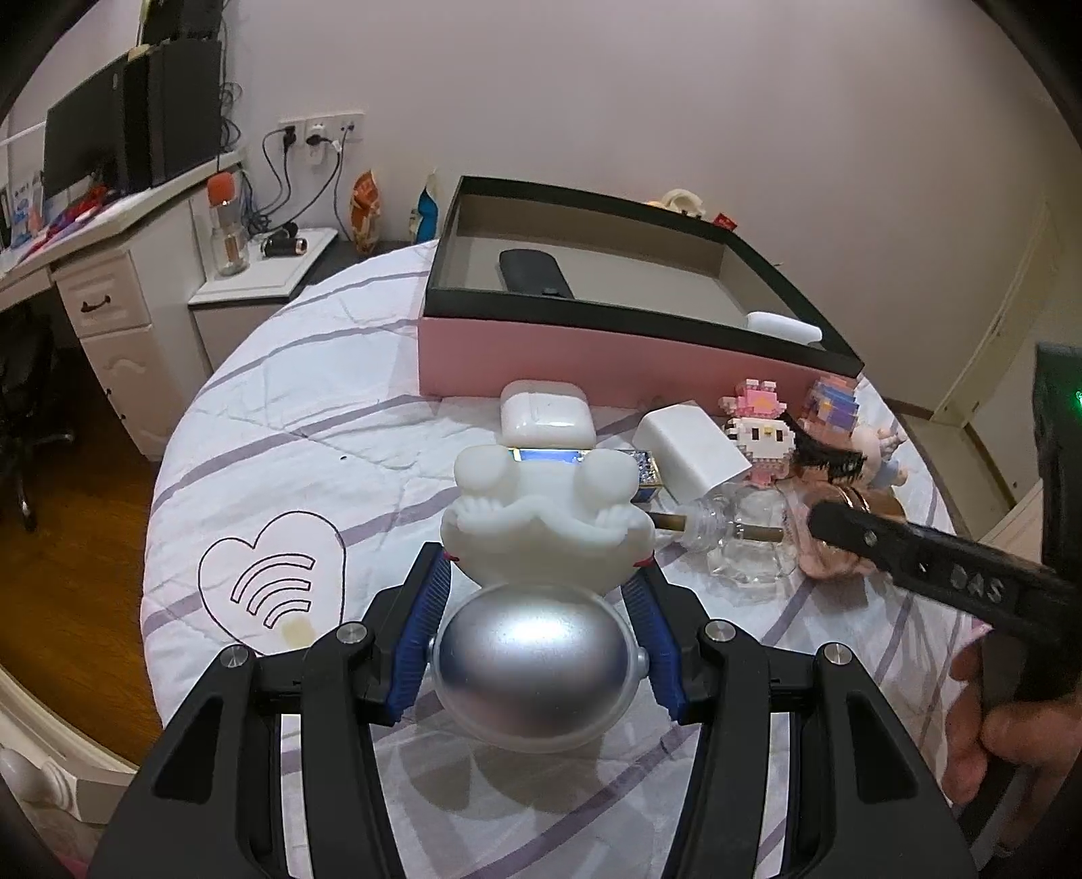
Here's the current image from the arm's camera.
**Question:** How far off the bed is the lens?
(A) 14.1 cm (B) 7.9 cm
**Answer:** A

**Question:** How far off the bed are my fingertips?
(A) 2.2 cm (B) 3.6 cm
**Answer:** A

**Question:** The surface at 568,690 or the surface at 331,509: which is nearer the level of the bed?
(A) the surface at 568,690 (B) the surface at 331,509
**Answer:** B

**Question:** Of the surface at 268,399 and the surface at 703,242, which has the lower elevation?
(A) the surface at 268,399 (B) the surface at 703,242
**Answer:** A

